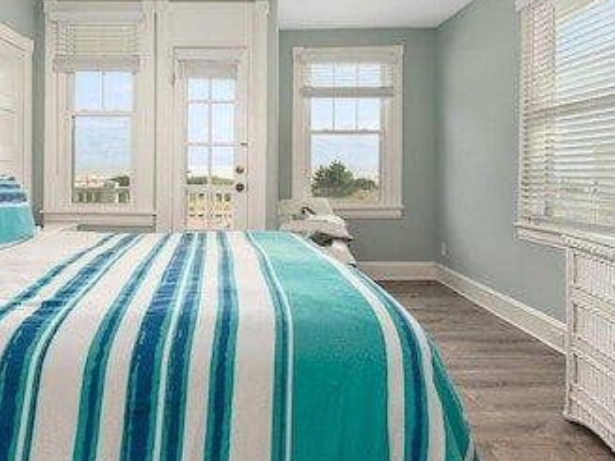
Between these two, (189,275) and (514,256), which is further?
(514,256)

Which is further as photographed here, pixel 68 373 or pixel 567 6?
pixel 567 6

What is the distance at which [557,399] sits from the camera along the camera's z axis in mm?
2809

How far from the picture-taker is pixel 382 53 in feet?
18.1

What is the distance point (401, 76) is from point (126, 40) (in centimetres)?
284

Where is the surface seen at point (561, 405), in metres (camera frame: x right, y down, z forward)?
(1.17, 0.81, 2.75)

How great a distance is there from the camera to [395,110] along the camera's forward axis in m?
5.61

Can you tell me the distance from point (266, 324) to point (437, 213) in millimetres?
4810

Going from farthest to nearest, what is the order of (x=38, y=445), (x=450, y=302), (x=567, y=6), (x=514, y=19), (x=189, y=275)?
(x=450, y=302), (x=514, y=19), (x=567, y=6), (x=189, y=275), (x=38, y=445)

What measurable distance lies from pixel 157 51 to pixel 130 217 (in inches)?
55.2

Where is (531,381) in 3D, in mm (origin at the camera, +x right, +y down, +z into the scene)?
(1156, 781, 3043)

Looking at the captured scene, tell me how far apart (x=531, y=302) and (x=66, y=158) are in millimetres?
3738

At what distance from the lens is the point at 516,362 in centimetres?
333

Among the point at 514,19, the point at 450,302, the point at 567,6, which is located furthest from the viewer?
the point at 450,302

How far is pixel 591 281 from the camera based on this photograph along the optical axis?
2.41 m

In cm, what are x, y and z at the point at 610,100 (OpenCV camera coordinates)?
(165, -73, 312)

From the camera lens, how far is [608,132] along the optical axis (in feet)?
10.4

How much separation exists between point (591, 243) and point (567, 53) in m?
1.68

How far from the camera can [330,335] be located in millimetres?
1153

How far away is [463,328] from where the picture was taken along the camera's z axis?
4.04 m

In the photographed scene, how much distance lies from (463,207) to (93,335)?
14.7ft

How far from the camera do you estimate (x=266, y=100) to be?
4321 mm
